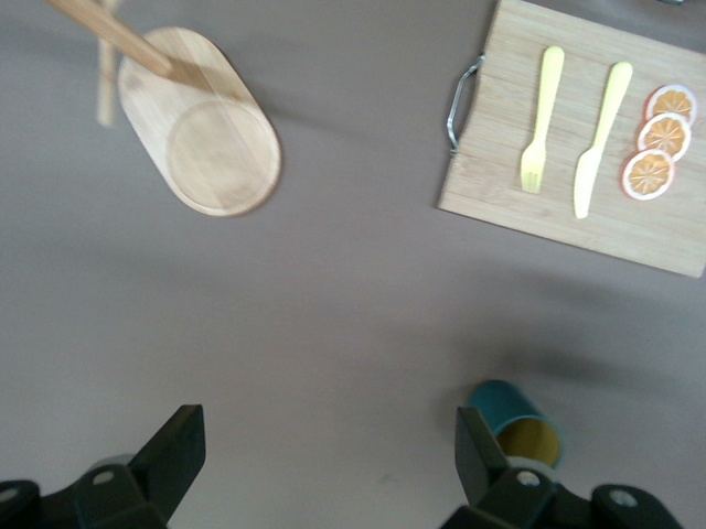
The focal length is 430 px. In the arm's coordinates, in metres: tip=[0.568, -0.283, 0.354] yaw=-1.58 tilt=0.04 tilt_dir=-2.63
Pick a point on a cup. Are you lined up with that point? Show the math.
Cup: pixel (525, 434)
Going straight down, the gripper lands at: (342, 284)
Error right in the image ≈ 0.216 m
Error up in the image ≈ -0.183 m
Image right, in the arm's axes = (cos(yaw), sin(yaw)) = (cos(-1.58), sin(-1.58)) = (-0.009, -1.000)
Image up, in the arm's axes = (-sin(yaw), cos(yaw)) = (1.000, -0.009)
Move = error right · image right + error up · image up = 0.216 · (-0.009, -1.000) + (-0.183) · (1.000, -0.009) = (-0.185, -0.214) m
Goal = tip + move = (0.568, -0.283) + (-0.185, -0.214) = (0.383, -0.497) m
Length of the move = √((-0.185)² + (-0.214)²) = 0.283 m
Lined up (within 0.02 m)? 0.283 ≥ 0.02, so no
